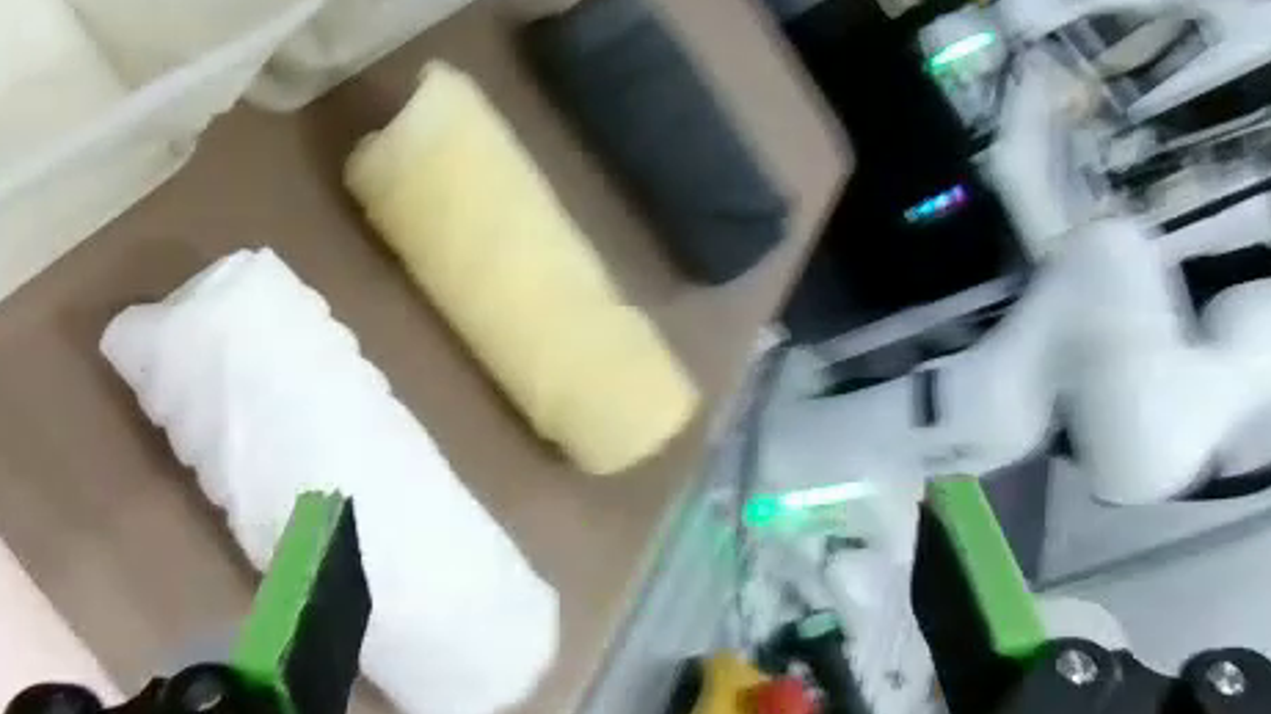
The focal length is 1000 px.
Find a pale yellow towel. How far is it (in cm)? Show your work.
Pixel: (445, 183)
Endpoints: (397, 118), (653, 450)
Size in pixels = √((653 − 397)² + (450 − 118)²) = 419 px
Real size ≈ 20.4 cm
Distance = focal length × real size ÷ size in pixels = 1000 × 20.4 ÷ 419 = 48.7 cm
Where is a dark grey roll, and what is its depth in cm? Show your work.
Pixel: (610, 64)
Endpoints: (572, 10), (754, 262)
Size in pixels = √((754 − 572)² + (262 − 10)²) = 311 px
Real size ≈ 19.8 cm
Distance = focal length × real size ÷ size in pixels = 1000 × 19.8 ÷ 311 = 63.7 cm
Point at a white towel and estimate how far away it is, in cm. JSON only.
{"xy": [268, 398], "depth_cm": 33.5}
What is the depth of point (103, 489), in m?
0.334
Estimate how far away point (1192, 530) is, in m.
2.319
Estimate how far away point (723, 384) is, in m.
0.661
